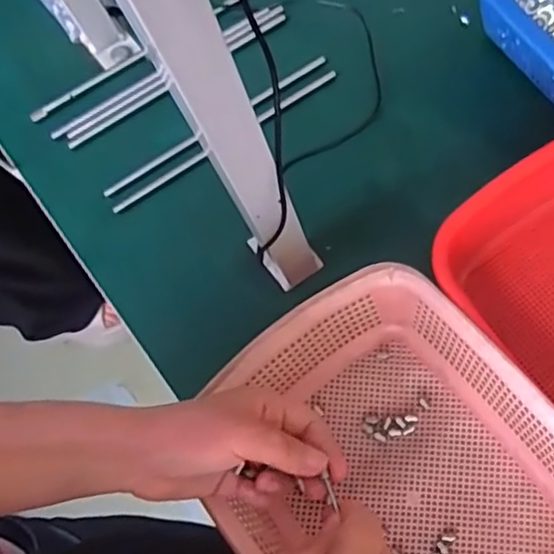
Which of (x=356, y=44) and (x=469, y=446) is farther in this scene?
(x=356, y=44)

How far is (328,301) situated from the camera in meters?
0.45

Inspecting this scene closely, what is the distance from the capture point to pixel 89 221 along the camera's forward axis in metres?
0.61

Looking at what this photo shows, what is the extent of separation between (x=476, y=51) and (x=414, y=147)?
129 mm

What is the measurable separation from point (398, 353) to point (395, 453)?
8.0cm

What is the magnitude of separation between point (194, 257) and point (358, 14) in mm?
287

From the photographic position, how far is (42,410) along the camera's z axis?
34.0 cm

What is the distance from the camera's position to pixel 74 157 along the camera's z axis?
647 millimetres

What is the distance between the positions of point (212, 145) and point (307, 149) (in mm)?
89

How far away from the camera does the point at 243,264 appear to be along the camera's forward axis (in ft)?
1.88

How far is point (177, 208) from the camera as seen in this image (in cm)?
60.1

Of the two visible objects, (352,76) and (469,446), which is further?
(352,76)

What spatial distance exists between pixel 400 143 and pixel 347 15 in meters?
0.14

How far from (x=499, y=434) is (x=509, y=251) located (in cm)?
15.9

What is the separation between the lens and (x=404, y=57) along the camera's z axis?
0.62 m

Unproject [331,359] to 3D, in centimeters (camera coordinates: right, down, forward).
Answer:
(4.7, 6.8, 50.0)

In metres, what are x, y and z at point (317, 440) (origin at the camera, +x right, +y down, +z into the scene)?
(0.025, 0.097, 0.360)

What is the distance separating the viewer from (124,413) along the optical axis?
34.1 centimetres

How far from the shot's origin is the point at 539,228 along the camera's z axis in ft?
1.66

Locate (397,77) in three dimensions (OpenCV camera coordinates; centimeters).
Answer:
(12.2, -19.5, 61.2)
